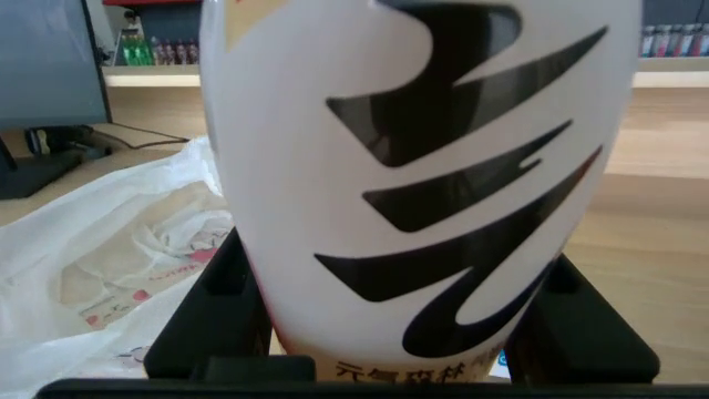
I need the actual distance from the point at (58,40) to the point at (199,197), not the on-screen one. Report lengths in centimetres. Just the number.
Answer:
38.6
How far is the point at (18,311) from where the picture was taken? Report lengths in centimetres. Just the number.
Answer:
32.0
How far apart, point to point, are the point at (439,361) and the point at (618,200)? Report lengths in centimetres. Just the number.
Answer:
53.2
